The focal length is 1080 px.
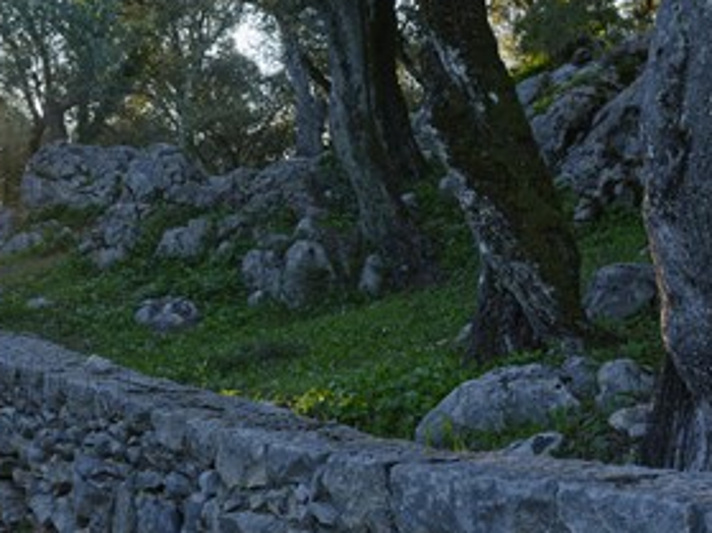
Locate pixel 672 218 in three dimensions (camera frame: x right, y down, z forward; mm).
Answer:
(1792, -282, 6535)

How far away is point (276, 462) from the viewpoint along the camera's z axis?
5.93m

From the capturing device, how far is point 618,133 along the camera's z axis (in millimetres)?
17190

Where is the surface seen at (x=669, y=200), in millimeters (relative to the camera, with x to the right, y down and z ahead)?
(1785, -386, 6560)

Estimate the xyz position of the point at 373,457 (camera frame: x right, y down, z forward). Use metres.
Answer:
(0.08, 0.94, 5.38)

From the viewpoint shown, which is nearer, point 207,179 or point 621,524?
point 621,524

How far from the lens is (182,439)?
6.87 m

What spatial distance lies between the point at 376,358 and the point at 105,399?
4220mm

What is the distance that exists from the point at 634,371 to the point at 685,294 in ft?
5.53

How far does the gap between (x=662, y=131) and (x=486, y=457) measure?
2428 mm

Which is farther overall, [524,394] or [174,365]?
[174,365]

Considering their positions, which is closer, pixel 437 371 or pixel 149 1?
pixel 437 371

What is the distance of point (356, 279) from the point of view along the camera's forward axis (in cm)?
1706

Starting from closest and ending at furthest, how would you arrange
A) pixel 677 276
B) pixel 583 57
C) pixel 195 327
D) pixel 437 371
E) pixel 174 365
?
pixel 677 276
pixel 437 371
pixel 174 365
pixel 195 327
pixel 583 57

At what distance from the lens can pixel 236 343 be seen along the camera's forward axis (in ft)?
46.8

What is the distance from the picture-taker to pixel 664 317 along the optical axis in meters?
6.62

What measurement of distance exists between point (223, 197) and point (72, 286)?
13.2 feet

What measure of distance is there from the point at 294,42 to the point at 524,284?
15285 millimetres

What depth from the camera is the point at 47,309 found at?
735 inches

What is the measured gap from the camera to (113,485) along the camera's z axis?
7744mm

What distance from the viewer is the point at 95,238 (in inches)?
913

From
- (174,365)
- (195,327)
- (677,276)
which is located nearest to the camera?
(677,276)

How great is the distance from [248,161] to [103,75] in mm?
8209
